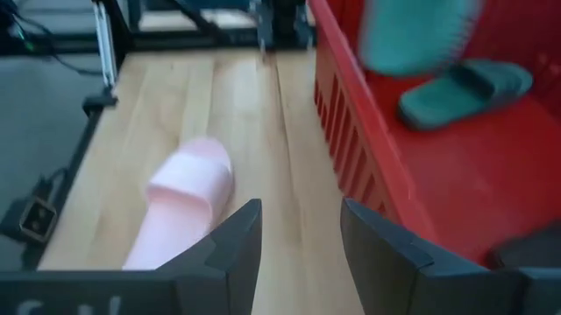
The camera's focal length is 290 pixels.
For alignment with the pink slide, is a rightward move of the end effector required?
Answer:
No.
What's the forward offset of the pink slide from the fingertips along the tool axis? Measure in centimetres. Use a full sentence.
Answer:
Only counting the approach direction, the pink slide is forward of the fingertip plane by 23.3 centimetres.
